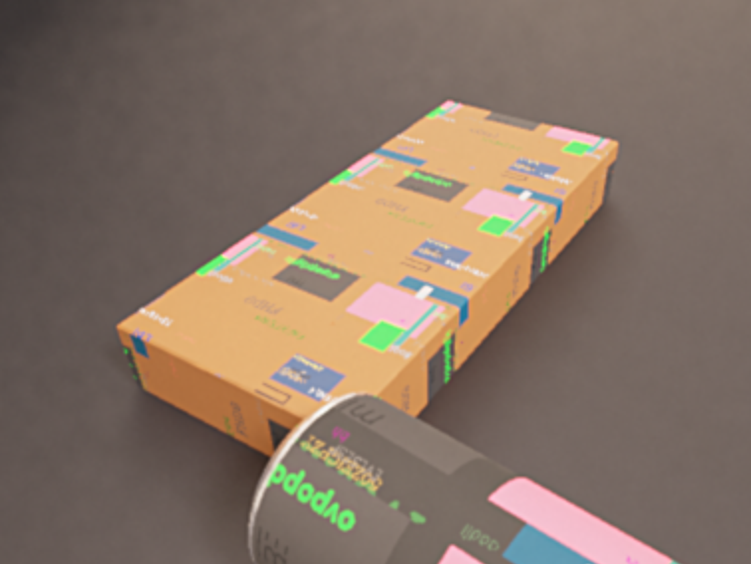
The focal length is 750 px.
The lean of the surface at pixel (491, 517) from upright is 89 degrees.
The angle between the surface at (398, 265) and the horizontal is 0 degrees.
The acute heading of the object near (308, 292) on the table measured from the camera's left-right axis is 55 degrees.
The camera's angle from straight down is 54 degrees.
